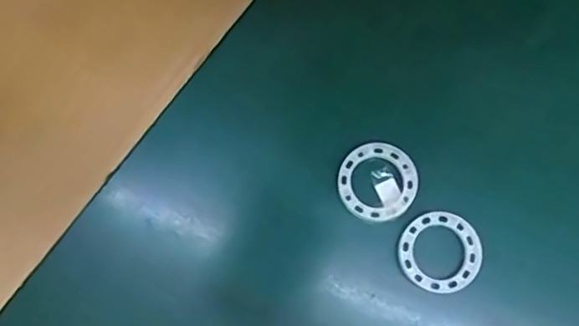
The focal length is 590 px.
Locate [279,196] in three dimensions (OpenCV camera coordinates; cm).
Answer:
(-0.8, 2.9, 51.3)

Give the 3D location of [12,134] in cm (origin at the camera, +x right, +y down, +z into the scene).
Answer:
(-13.2, -1.3, 28.1)

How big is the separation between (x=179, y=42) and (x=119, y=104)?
43 mm

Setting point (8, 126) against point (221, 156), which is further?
point (221, 156)

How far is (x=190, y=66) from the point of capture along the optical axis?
291 mm

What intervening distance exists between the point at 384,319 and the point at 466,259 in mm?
313

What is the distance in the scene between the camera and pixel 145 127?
28.6 cm

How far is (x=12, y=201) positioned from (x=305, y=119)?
21.5 cm

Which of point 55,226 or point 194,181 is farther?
point 194,181

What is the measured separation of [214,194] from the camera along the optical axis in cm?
51.2

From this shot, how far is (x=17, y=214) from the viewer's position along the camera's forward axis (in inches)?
10.80

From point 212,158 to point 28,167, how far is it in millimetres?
216

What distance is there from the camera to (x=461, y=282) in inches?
10.49

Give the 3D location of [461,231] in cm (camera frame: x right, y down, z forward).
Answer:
(8.0, 3.2, 27.3)

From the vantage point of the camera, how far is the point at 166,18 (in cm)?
28.9

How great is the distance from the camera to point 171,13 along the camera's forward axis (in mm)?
289

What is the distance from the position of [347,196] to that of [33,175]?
14.9 cm

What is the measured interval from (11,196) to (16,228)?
0.01 meters

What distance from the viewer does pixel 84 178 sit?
11.02 inches

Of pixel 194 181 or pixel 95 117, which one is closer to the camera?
pixel 95 117

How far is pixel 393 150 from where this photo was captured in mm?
279
